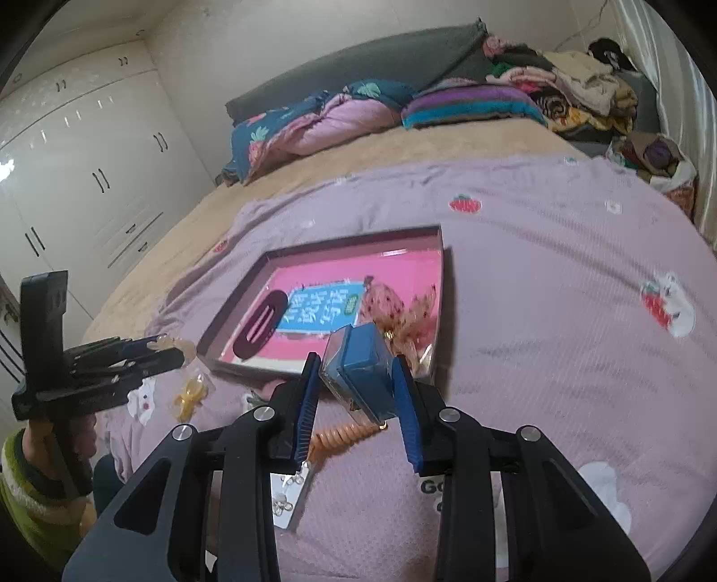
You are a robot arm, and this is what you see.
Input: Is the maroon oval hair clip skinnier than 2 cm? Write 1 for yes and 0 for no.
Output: 0
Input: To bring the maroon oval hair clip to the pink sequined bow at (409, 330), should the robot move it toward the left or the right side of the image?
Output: right
